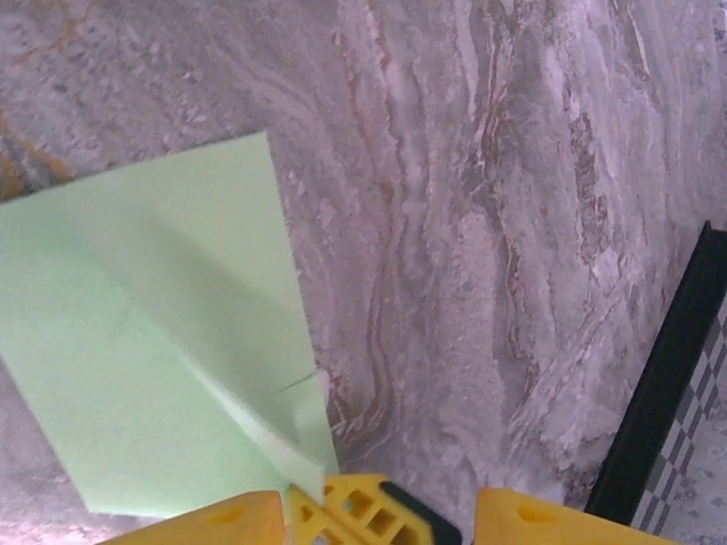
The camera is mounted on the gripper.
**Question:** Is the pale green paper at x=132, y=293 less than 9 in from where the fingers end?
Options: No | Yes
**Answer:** Yes

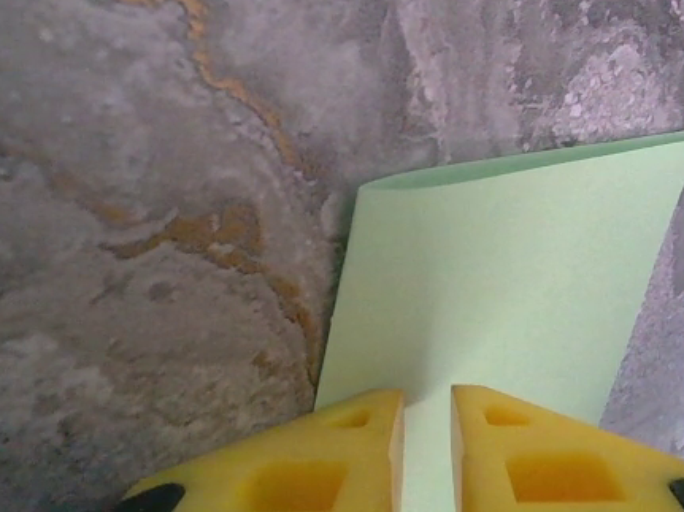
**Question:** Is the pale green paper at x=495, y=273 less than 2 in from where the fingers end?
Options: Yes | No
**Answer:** Yes

